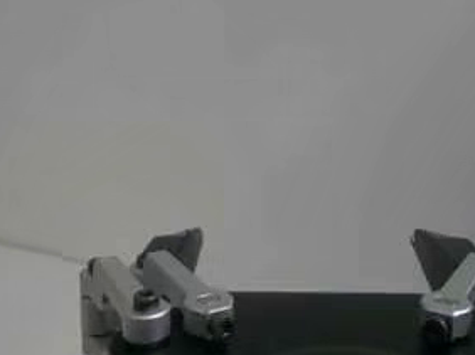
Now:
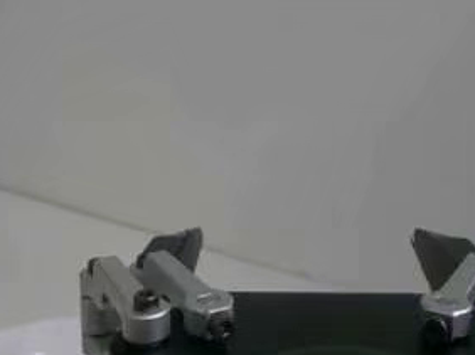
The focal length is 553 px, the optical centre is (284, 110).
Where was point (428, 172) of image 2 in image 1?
[385, 195]
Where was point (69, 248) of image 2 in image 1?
[44, 294]
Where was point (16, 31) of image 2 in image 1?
out of view
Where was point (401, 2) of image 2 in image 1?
[348, 37]
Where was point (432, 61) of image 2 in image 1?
[380, 91]
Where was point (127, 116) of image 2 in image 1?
[93, 160]
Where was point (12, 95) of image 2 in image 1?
out of view
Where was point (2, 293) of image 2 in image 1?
out of view
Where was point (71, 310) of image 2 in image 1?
out of view
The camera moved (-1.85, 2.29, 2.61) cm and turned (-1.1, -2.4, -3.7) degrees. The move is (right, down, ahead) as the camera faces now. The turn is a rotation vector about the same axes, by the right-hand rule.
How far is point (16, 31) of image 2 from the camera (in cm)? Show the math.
Match in image 1: out of view, so can't triangulate
Estimated depth: about 57.0 cm
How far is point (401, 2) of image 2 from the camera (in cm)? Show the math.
Match in image 1: (348, 37)
Lens distortion: small
Corrected for the turn = (348, 37) rotated by (1.1, 2.4, 3.7) degrees = (377, 31)
Disparity in y = 31 - 2 = 29 px
Pixels from centre = 31 - 110 = -79 px
Depth = (focal length * move down - pixels from centre * move ahead) / disparity = (553 * 2.29 - (-79) * 2.61) / 29 = (1266.37 - (-206.19)) / 29 = 1472.56 / 29 = 50.8 cm
